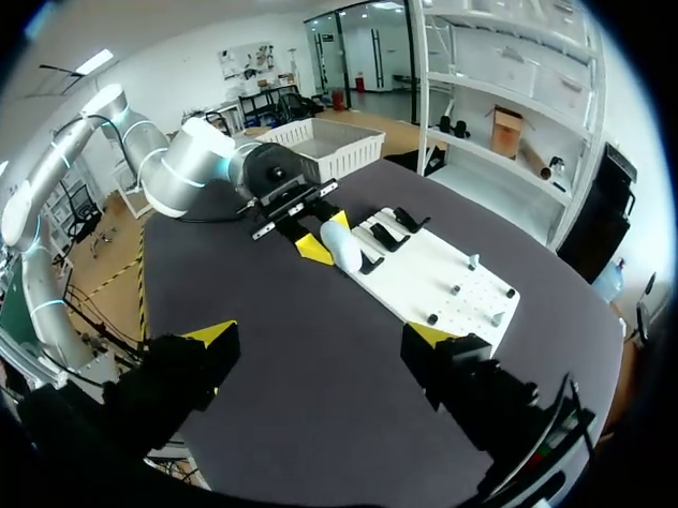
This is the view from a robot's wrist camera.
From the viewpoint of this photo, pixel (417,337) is 9.1 cm away.
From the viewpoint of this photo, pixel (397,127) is 304.2 cm away.
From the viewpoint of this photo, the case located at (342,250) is 20.9 cm away.
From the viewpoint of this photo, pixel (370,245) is 36.3 cm away.
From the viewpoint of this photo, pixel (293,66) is 353.8 cm away.
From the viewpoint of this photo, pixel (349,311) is 29.7 cm away.
